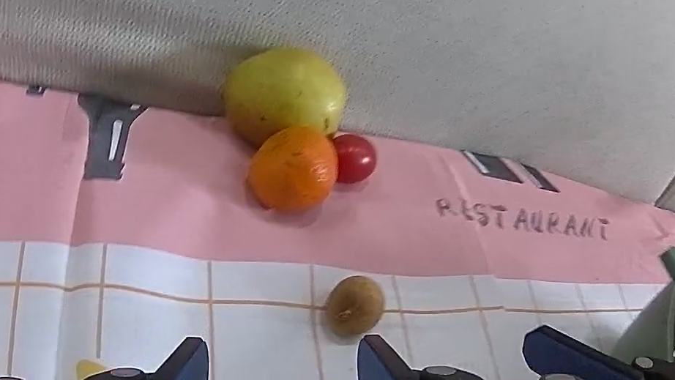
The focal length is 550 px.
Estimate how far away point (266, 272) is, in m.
0.257
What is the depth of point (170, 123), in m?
0.305
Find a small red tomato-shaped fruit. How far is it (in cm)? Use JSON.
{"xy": [354, 151], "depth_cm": 30.2}
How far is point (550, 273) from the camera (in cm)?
32.4
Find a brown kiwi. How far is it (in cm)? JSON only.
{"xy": [354, 306], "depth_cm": 24.1}
